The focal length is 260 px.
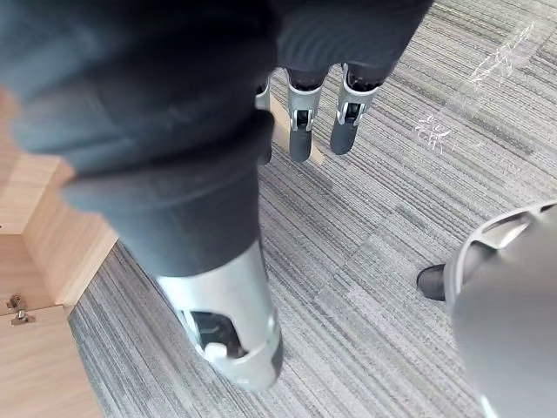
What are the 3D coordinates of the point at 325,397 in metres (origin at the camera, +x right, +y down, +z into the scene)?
(0.116, 0.373, 0.550)

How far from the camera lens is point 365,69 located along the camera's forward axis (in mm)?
111

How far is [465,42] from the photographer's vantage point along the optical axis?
0.507m

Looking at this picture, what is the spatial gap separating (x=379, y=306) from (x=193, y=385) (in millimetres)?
520

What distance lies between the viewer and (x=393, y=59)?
8.2 centimetres

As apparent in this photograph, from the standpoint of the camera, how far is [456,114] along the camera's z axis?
1.649ft

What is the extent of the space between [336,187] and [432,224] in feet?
0.648

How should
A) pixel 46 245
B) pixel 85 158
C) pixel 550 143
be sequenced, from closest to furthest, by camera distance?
1. pixel 85 158
2. pixel 550 143
3. pixel 46 245

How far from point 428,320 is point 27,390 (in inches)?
38.56

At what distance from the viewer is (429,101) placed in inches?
20.63

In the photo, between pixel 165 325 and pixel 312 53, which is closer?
pixel 312 53

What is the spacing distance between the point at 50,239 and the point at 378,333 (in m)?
1.057

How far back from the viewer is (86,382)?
0.776 meters

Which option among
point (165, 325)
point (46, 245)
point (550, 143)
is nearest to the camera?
point (550, 143)

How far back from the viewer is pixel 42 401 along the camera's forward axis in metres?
0.682

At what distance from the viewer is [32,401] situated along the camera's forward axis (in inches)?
26.38

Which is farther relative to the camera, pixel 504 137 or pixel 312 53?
pixel 504 137

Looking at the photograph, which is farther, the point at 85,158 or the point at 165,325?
the point at 165,325

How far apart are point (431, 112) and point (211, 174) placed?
613 mm

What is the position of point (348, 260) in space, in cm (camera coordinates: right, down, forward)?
(16.6, 8.9, 55.5)

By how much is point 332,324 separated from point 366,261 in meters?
0.152

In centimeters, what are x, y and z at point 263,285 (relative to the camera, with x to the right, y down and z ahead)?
(-0.2, 1.6, 6.4)

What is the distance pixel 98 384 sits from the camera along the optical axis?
806 millimetres
